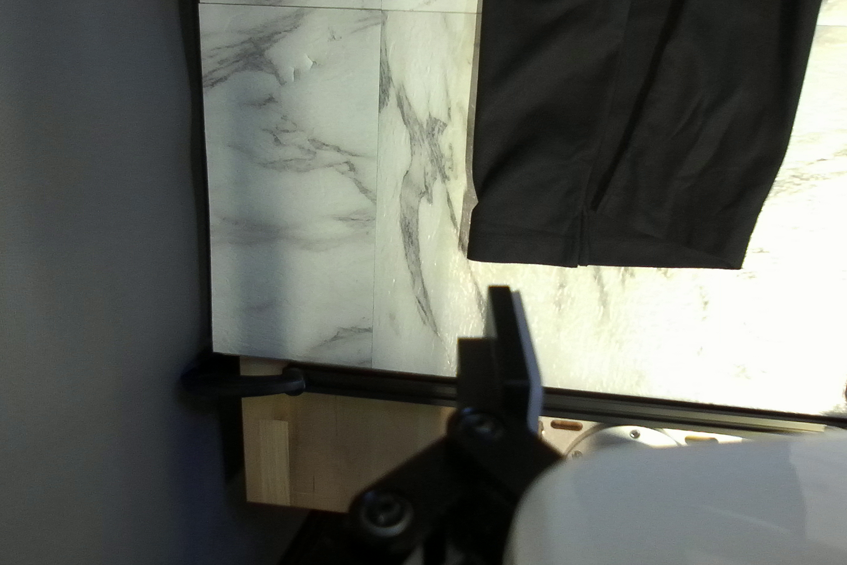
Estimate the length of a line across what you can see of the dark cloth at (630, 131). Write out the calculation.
Actual size ~ 24.2 cm
Endpoints: (474, 129), (788, 134)
Size in the image = sqrt((788 - 474)**2 + (134 - 129)**2) = 314 px
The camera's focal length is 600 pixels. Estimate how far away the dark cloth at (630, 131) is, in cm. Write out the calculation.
Distance from the camera = focal length * actual size / size in the image = 600 * 24.2 / 314 = 46.2 cm
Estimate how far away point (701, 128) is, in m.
0.466
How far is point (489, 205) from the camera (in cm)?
49.2
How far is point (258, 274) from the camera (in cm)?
55.7
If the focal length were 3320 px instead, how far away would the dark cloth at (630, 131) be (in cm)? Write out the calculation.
Distance from the camera = focal length * actual size / size in the image = 3320 * 24.2 / 314 = 255.9 cm
